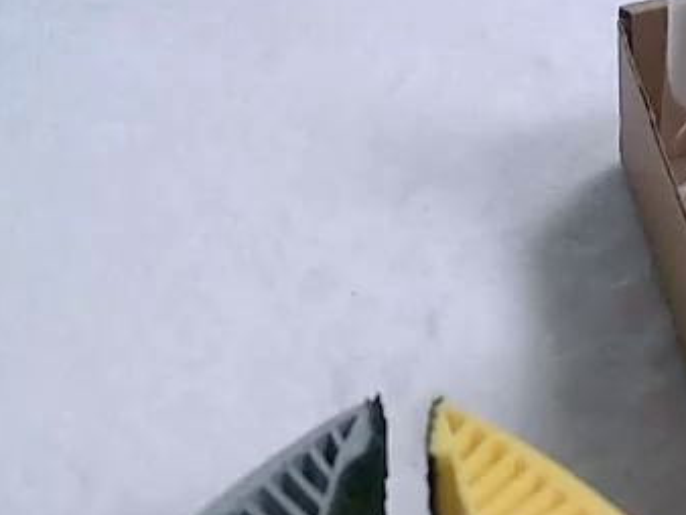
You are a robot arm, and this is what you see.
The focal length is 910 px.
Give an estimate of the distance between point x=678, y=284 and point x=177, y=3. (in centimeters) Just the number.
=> 23.2
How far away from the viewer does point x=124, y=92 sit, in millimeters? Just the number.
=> 328
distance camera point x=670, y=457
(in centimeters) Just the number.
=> 19.6
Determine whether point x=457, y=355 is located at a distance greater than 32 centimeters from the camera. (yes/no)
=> No
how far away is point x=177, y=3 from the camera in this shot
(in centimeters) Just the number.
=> 35.4
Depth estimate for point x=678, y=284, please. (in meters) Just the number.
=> 0.197
